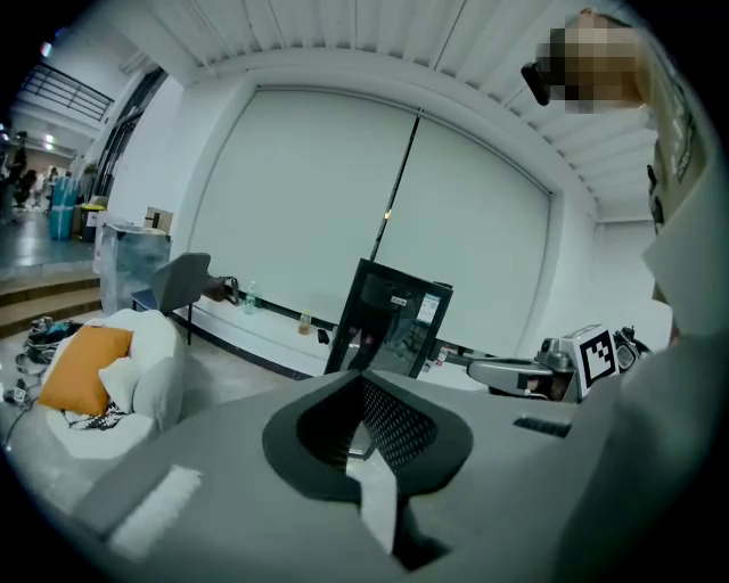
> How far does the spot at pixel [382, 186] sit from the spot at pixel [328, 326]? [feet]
4.1
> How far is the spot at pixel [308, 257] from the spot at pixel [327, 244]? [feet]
0.6
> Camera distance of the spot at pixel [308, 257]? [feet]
4.3
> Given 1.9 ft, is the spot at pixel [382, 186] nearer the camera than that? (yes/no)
no
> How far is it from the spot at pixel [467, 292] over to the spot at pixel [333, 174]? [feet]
4.9
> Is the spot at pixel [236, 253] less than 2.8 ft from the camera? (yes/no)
no
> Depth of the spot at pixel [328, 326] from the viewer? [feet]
4.8
